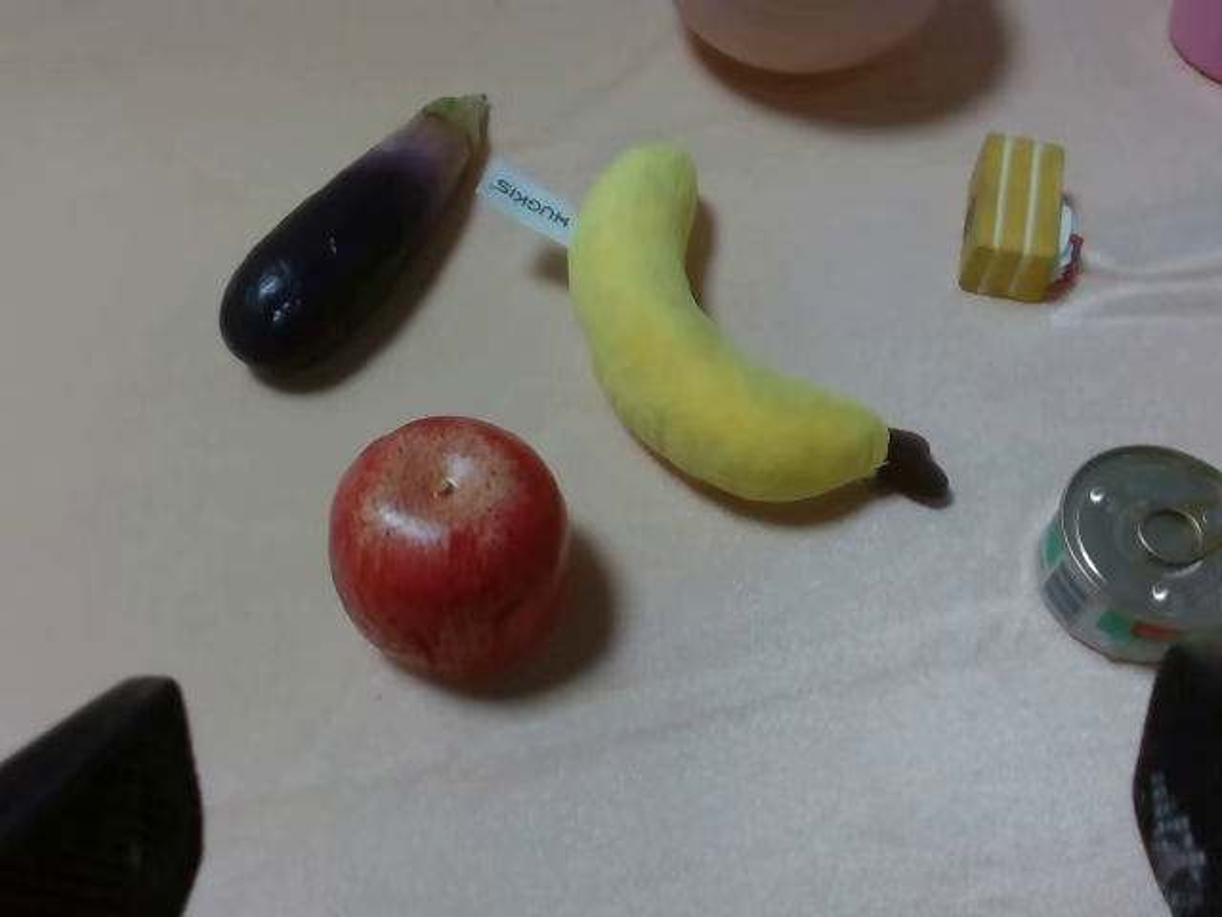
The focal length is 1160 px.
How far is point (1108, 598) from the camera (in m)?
0.36
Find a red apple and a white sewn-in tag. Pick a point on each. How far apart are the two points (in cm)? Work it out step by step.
Red apple: at (447, 511), depth ≈ 33.2 cm
White sewn-in tag: at (510, 191), depth ≈ 44.6 cm
Difference across the image ≈ 11.7 cm
Depth difference = 44.6 − 33.2 = 11.4 cm
Total distance = √(difference across the image² + depth difference²) = √(11.7² + 11.4²) = 16.3 cm
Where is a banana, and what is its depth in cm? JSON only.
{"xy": [745, 428], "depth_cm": 38.3}
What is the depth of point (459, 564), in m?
0.33
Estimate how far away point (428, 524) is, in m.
0.33
